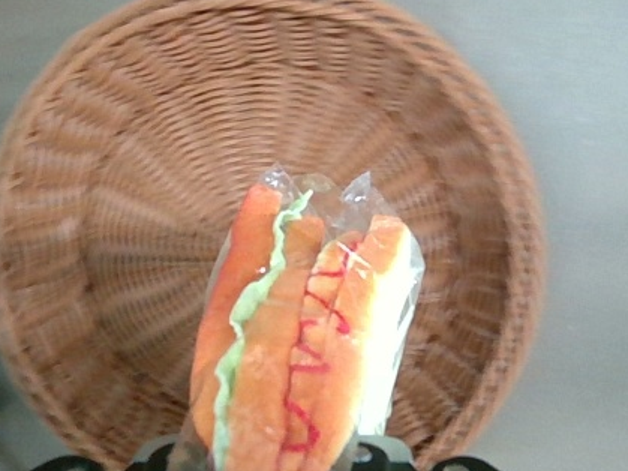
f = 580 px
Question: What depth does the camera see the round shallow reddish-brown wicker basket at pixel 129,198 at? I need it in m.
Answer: 0.340 m.

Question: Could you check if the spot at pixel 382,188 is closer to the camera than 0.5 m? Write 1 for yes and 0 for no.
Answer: 1

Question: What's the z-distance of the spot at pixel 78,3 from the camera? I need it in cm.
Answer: 33.7 cm.

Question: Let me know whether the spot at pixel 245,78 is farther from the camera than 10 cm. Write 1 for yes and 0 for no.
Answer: 1

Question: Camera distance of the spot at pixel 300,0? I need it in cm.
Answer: 27.6 cm.

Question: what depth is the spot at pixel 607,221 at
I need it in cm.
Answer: 34.6 cm.

